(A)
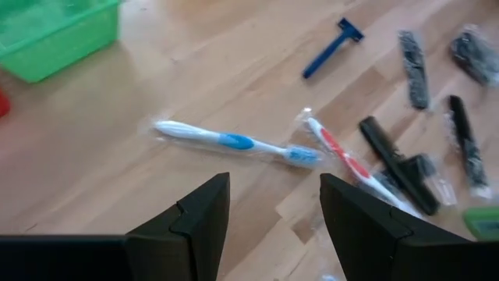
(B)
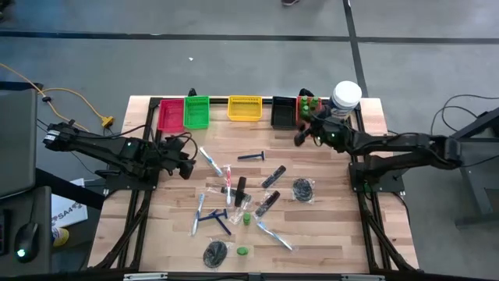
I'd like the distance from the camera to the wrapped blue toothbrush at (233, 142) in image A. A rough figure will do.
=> Approx. 9 inches
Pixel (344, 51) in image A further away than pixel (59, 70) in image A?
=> Yes
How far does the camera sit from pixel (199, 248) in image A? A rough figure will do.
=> Approx. 3 inches
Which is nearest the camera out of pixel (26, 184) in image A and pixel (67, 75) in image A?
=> Pixel (26, 184) in image A
